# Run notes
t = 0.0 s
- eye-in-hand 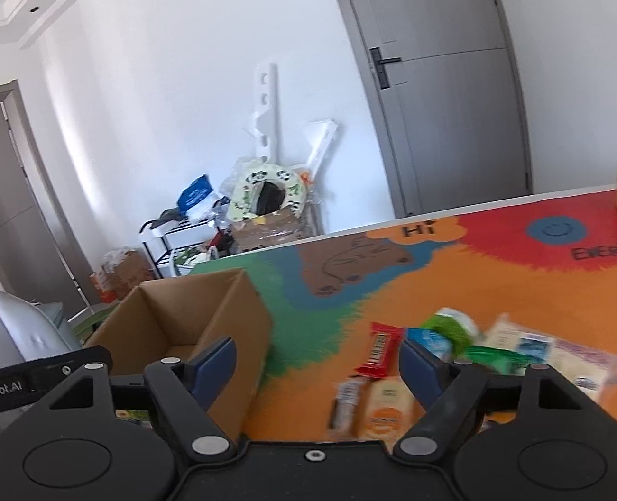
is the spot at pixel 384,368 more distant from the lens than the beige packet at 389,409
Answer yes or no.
yes

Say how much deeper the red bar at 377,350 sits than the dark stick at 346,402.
about 4.3 centimeters

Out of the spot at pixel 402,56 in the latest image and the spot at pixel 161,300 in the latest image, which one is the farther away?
the spot at pixel 402,56 in the latest image

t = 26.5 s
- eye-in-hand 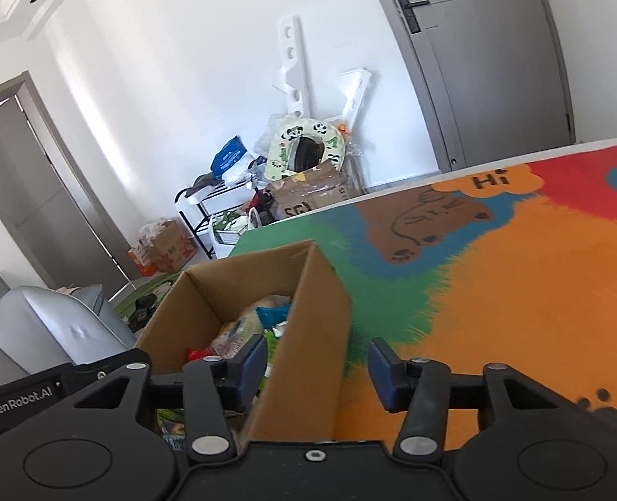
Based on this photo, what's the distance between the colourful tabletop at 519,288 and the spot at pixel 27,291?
about 98.9 centimeters

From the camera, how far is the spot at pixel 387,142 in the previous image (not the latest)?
about 181.7 centimeters

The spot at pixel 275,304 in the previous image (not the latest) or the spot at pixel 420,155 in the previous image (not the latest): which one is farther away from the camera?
the spot at pixel 420,155 in the previous image (not the latest)

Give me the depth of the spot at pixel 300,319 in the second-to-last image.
about 42.0 centimeters

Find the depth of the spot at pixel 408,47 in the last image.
about 150.6 centimeters

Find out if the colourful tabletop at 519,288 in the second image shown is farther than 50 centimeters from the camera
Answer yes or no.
no

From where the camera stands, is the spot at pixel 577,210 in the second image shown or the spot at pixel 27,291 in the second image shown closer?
the spot at pixel 577,210 in the second image shown

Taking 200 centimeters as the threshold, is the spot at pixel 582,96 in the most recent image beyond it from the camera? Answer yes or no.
no

